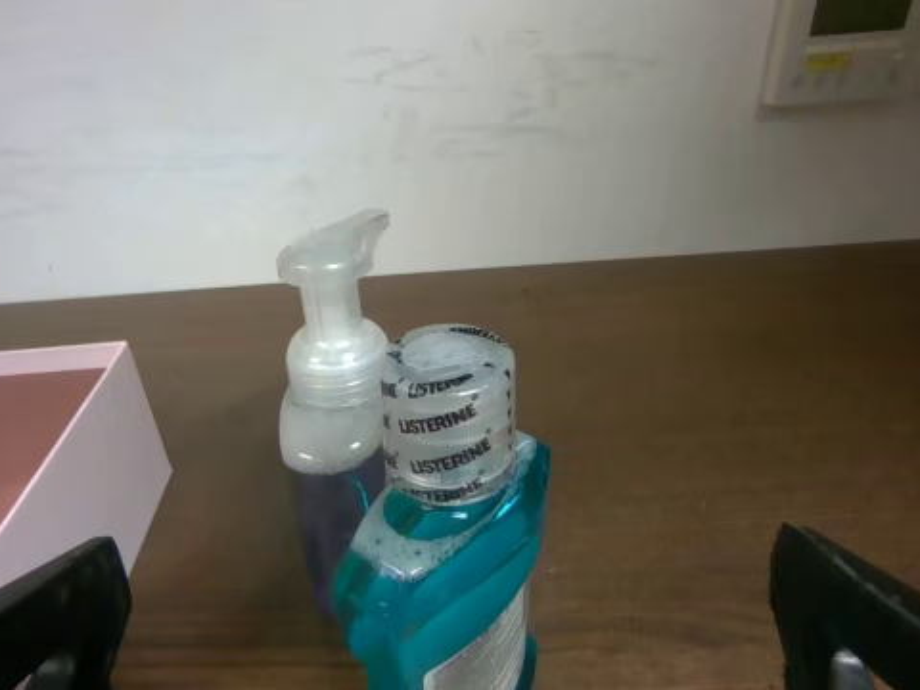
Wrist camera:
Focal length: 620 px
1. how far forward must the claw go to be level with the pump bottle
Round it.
0.14m
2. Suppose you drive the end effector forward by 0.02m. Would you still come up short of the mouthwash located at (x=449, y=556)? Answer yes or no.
yes
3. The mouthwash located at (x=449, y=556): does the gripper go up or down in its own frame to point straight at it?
down
